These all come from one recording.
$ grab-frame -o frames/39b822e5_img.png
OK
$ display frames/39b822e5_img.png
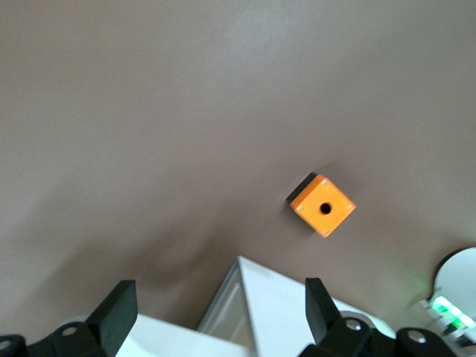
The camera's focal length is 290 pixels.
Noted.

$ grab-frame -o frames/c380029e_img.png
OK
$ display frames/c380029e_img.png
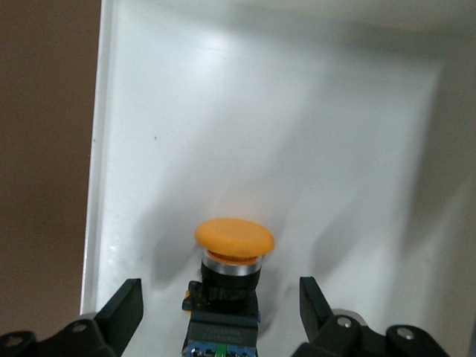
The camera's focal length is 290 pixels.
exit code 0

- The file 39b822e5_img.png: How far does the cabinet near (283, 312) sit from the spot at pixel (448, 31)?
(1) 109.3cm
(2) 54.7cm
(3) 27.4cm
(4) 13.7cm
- 2
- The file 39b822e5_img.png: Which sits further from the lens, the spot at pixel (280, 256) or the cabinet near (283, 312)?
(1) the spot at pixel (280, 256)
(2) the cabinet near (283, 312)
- 1
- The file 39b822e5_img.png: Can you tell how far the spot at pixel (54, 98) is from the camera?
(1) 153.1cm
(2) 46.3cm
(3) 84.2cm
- 2
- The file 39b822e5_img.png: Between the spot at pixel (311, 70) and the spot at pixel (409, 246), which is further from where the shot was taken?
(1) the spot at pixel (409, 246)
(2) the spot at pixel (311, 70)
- 1
